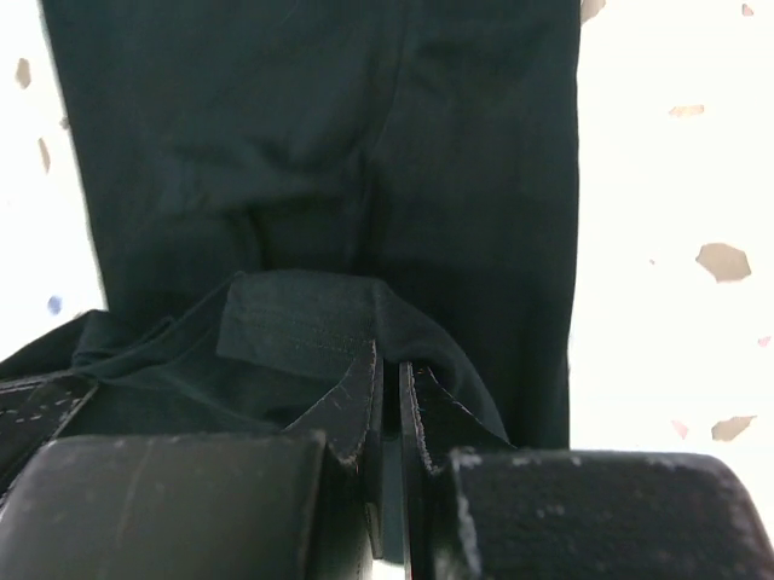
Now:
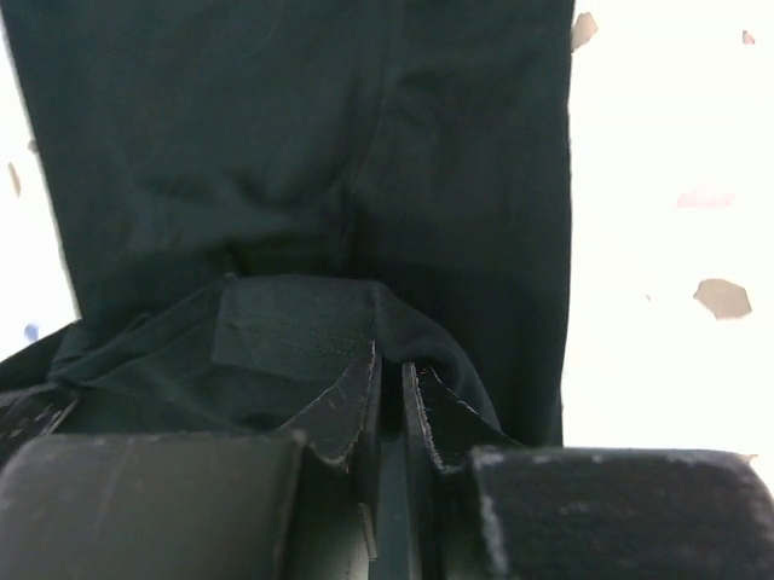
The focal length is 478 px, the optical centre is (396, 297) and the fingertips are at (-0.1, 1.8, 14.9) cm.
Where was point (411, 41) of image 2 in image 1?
[430, 12]
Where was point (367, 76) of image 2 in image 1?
[386, 47]
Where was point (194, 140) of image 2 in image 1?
[220, 112]
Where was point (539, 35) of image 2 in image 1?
[551, 7]
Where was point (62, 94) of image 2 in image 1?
[95, 71]
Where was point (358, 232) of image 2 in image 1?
[373, 203]
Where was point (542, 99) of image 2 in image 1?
[552, 70]
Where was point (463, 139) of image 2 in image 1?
[477, 104]
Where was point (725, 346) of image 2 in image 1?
[725, 309]
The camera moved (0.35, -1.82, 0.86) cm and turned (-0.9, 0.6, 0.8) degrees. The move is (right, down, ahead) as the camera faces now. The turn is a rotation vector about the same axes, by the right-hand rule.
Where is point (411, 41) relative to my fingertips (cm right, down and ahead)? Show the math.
Same point in image 1: (430, 12)
Lens distortion: small
Without the rotation = (430, 12) rotated by (0.9, -0.6, -0.8) degrees = (421, 1)
Disparity in y = 1 - 41 = -40 px
Pixels from centre = 1 - 297 = -296 px
Depth = (focal length · move down - pixels from centre · move ahead) / disparity = (478 · (-1.82) - (-296) · 0.86) / (-40) = (-869.96 - (-254.56)) / (-40) = -615.4 / (-40) = 15.4 cm
Right of the camera = (x - centre x) · depth / focal length = (411 - 396) · 15.4 / 478 = 0.5 cm
Down from the camera = (y - centre y) · depth / focal length = (41 - 297) · 15.4 / 478 = -8.2 cm
Offset = (right, down, depth) - fingertips = (0.5, -8.2, 15.4) - (-0.1, 1.8, 14.9) = (0.6, -10.0, 0.5) cm
Between the fingers? no
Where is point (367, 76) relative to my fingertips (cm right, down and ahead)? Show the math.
Same point in image 1: (386, 47)
Lens distortion: small
Without the rotation = (386, 47) rotated by (0.9, -0.6, -0.8) degrees = (377, 37)
Disparity in y = 37 - 76 = -39 px
Pixels from centre = 37 - 297 = -260 px
Depth = (focal length · move down - pixels from centre · move ahead) / disparity = (478 · (-1.82) - (-260) · 0.86) / (-39) = (-869.96 - (-223.6)) / (-39) = -646.36 / (-39) = 16.6 cm
Right of the camera = (x - centre x) · depth / focal length = (367 - 396) · 16.6 / 478 = -1.0 cm
Down from the camera = (y - centre y) · depth / focal length = (76 - 297) · 16.6 / 478 = -7.7 cm
Offset = (right, down, depth) - fingertips = (-1.0, -7.7, 16.6) - (-0.1, 1.8, 14.9) = (-0.9, -9.5, 1.7) cm
Between the fingers? no
